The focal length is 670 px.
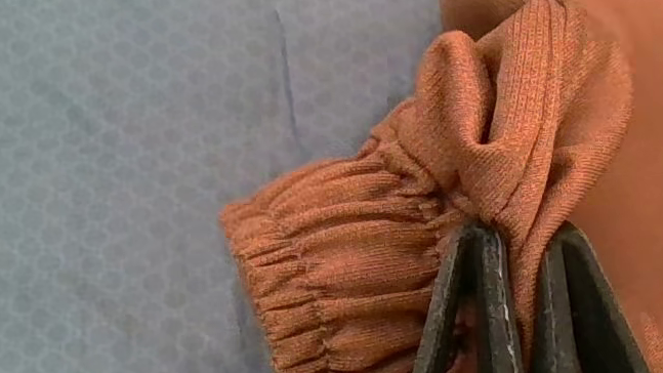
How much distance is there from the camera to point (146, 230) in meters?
0.21

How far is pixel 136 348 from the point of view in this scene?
0.641 feet

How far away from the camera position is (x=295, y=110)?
0.23 m

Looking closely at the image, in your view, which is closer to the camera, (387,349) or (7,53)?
(387,349)

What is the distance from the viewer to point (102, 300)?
20.0cm

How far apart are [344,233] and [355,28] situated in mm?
110

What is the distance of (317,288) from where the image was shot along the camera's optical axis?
0.15 meters

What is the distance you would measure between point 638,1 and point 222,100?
0.14 meters

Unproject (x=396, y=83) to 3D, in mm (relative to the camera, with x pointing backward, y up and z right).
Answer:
(-226, 34, 22)

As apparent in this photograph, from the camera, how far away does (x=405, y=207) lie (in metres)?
0.15

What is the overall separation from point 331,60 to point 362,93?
1.6 cm

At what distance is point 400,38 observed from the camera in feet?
0.77

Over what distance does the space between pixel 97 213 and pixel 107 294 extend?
2.5cm

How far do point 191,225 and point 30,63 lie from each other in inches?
2.82

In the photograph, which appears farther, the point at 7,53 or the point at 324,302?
the point at 7,53

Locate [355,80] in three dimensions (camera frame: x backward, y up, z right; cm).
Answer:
(-22.9, 3.5, 0.9)

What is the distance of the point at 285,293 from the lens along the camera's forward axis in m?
0.15

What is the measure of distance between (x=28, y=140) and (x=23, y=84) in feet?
0.06

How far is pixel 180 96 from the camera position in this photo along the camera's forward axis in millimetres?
225

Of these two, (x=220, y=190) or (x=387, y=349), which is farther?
(x=220, y=190)

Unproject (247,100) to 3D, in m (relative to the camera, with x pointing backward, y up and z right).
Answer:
(-0.226, 0.027, -0.025)
